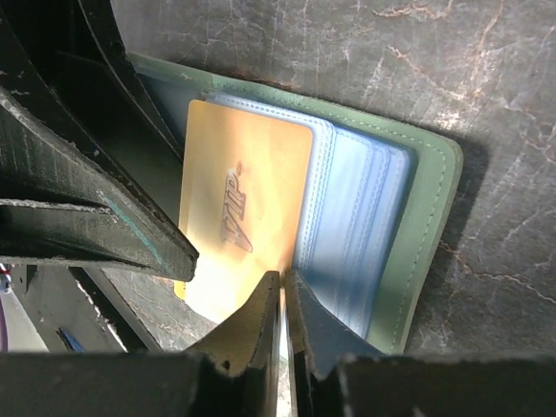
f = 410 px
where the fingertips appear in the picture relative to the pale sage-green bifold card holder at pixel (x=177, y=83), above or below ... below
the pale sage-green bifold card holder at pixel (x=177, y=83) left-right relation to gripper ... left
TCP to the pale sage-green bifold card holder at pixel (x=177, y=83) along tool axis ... 0.07 metres
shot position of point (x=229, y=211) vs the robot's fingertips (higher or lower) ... higher
